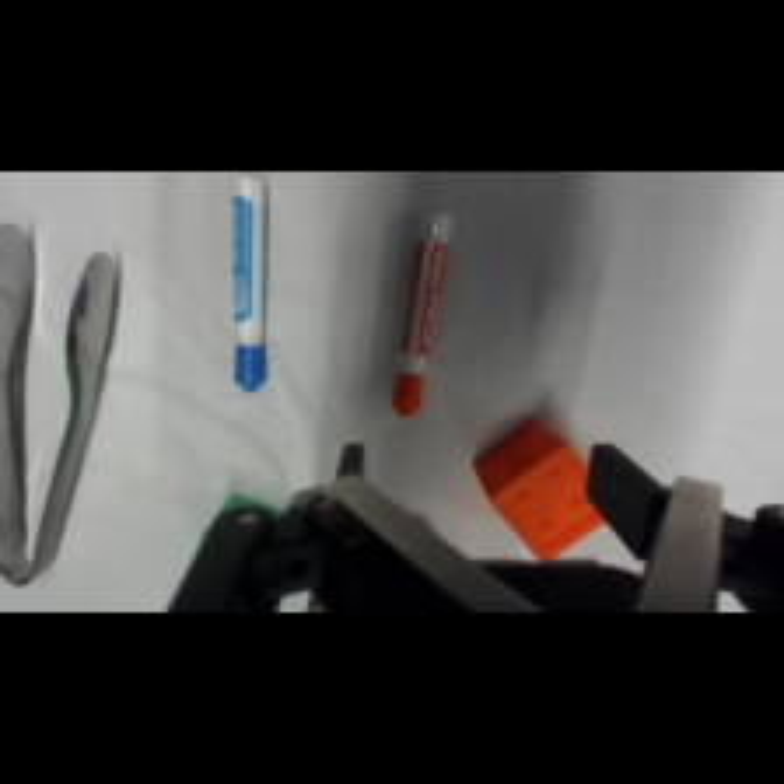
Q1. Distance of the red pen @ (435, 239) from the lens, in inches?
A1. Somewhere near 9.7 inches.

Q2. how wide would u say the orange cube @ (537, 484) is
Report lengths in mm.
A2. My estimate is 55 millimeters.

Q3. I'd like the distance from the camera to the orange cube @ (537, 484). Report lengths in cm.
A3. It's about 24.8 centimeters away.

